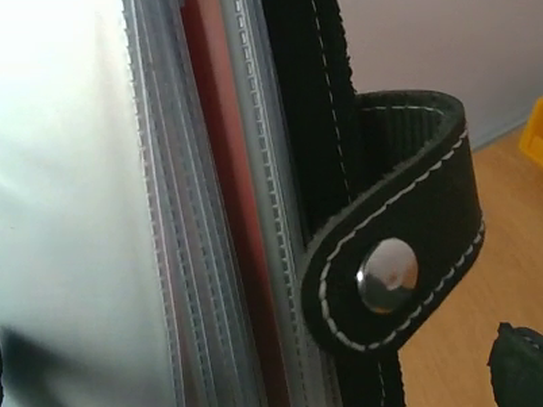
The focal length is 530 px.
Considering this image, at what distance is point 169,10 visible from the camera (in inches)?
2.68

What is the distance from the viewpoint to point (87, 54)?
69 millimetres

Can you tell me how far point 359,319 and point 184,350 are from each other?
0.028 meters

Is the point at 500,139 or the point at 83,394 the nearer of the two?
the point at 83,394

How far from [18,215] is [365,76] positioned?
673mm

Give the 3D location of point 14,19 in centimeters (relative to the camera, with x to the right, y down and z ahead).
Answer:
(-3.6, -2.6, 7.1)

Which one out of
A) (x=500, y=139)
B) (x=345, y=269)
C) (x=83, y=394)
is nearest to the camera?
(x=345, y=269)

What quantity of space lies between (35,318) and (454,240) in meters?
0.071

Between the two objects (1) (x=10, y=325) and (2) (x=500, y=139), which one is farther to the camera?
(2) (x=500, y=139)

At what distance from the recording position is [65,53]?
7.0 cm

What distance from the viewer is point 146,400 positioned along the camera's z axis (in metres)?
0.088

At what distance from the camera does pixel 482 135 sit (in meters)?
0.777

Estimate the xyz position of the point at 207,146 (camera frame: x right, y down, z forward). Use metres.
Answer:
(-0.010, -0.009, 0.080)

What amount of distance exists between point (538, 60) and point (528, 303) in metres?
0.369

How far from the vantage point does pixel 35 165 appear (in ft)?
0.259

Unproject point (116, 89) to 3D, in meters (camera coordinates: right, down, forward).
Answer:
(-0.021, -0.015, 0.070)

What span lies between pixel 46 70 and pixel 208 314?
4.4 cm

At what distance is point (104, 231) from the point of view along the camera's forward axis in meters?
0.080

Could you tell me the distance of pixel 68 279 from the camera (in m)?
0.086

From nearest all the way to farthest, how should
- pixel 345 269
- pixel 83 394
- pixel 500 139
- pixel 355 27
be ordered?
pixel 345 269 < pixel 83 394 < pixel 355 27 < pixel 500 139

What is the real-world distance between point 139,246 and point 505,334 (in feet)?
0.207

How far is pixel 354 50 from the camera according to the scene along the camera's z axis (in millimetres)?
688
